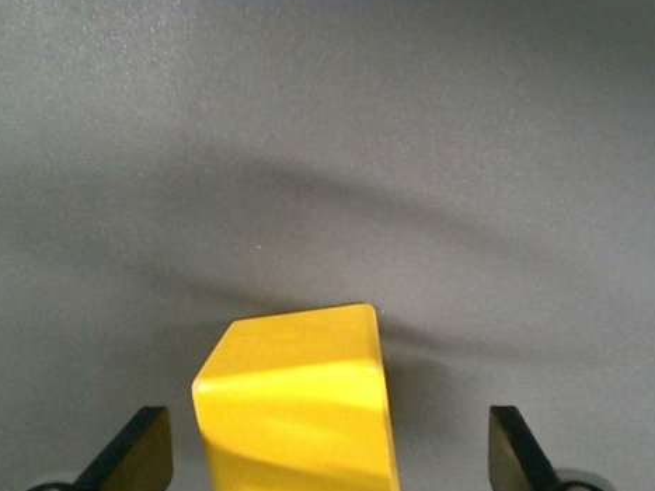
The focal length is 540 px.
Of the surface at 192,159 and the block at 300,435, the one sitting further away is the surface at 192,159.
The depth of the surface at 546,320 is 0.19m.
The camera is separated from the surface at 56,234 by 0.19m.
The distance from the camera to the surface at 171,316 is 0.19m.
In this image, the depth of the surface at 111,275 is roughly 0.19m.
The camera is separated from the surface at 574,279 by 0.18m.
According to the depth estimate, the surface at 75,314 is 0.19m from the camera.
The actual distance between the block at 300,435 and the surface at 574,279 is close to 0.11m.
